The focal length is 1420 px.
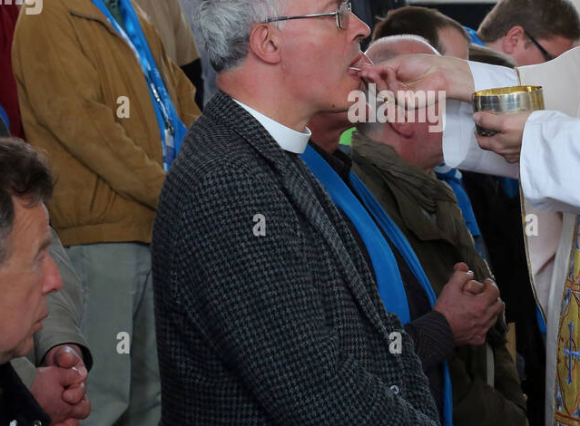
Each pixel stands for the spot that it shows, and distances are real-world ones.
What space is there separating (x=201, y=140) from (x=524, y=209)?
80 centimetres

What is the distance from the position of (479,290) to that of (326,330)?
0.76 metres

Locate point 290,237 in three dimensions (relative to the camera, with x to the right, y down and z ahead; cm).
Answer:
(0, 4, 225)

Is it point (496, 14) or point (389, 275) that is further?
point (496, 14)

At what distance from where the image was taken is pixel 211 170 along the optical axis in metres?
2.29

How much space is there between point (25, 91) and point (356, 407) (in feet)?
7.45

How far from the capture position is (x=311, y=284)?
88.4 inches

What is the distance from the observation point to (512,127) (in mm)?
2659

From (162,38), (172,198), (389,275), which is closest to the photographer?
(172,198)

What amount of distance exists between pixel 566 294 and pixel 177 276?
92cm

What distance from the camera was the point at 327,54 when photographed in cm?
248

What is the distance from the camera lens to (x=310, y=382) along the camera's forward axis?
7.19 ft

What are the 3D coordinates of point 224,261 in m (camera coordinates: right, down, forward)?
(-0.10, 0.08, 2.23)

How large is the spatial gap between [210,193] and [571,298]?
0.90 metres

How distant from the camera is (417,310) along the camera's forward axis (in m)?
2.95

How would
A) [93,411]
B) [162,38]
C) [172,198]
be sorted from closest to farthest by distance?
[172,198] < [93,411] < [162,38]

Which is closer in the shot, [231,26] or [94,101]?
[231,26]

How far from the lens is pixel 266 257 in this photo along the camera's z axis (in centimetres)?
222

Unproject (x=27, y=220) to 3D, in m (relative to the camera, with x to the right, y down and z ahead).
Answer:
(-0.42, 0.01, 2.32)

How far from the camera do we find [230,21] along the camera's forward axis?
2.48 metres

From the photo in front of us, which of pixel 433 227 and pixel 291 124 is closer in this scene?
pixel 291 124

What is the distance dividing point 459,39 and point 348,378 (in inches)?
66.7

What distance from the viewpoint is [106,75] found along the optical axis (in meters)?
4.25
